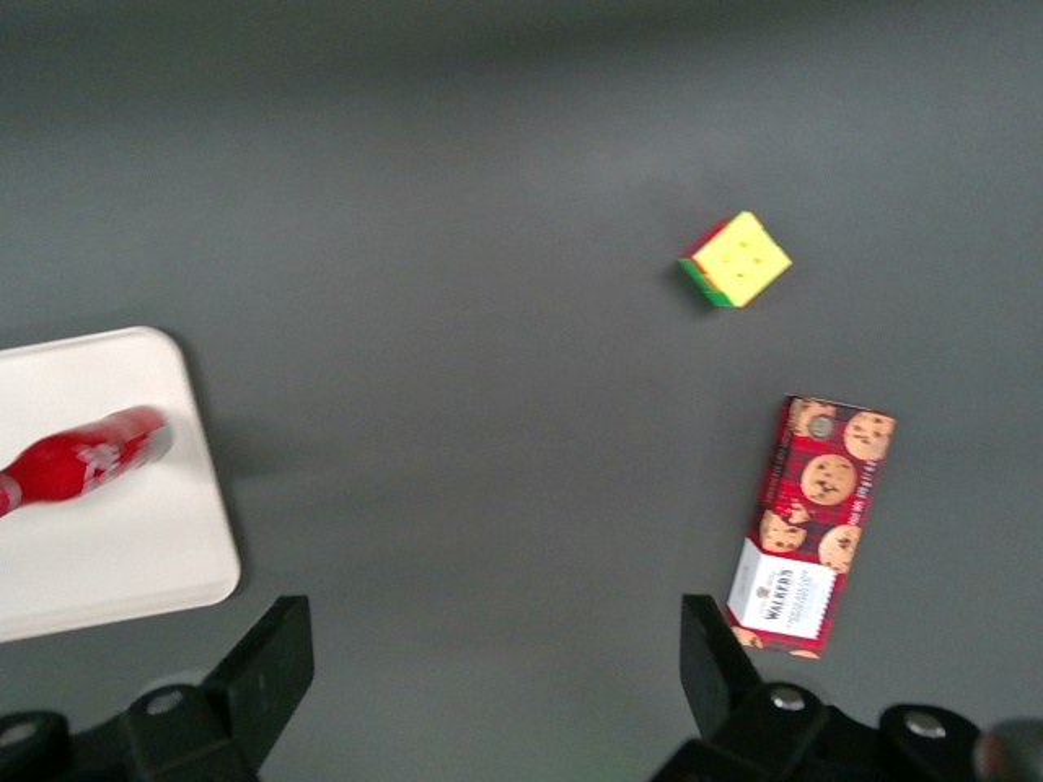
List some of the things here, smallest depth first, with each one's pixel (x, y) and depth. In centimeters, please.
- red bottle: [74, 463], 45.1 cm
- Rubik's cube: [739, 258], 51.0 cm
- red cookie box: [800, 543], 57.2 cm
- white tray: [157, 538], 59.3 cm

